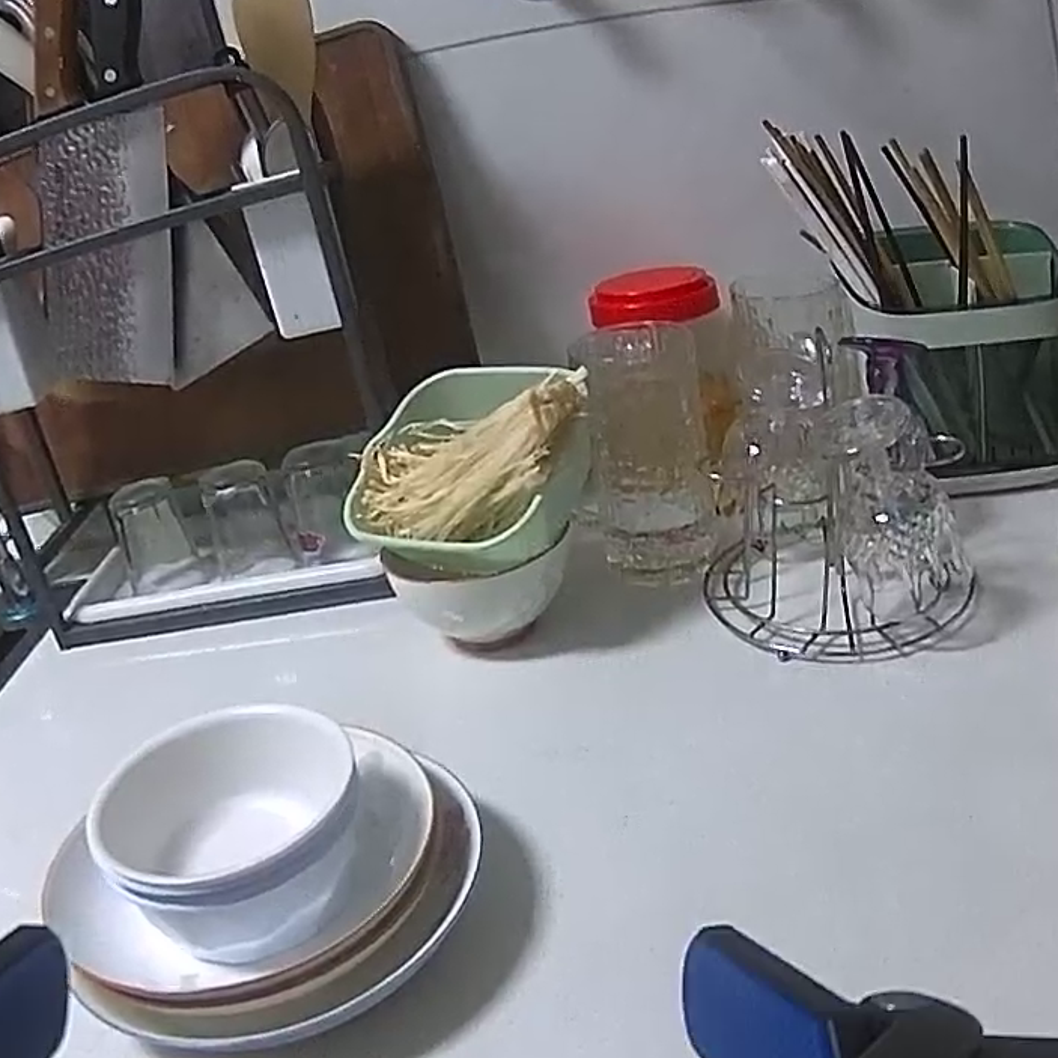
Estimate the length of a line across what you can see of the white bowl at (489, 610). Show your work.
Actual size ≈ 9.1 cm
Edges: (401, 602), (559, 590)
Apparent size = √((559 − 401)² + (602 − 590)²) = 158 px
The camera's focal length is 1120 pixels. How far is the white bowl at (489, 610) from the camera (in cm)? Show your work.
Distance = focal length × actual size / apparent size = 1120 × 9.1 / 158 = 64.5 cm
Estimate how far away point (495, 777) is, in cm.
57.0
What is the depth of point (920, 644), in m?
0.568
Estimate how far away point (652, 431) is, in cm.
64.1
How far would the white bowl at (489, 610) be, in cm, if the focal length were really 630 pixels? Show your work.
Distance = focal length × actual size / apparent size = 630 × 9.1 / 158 = 36.3 cm
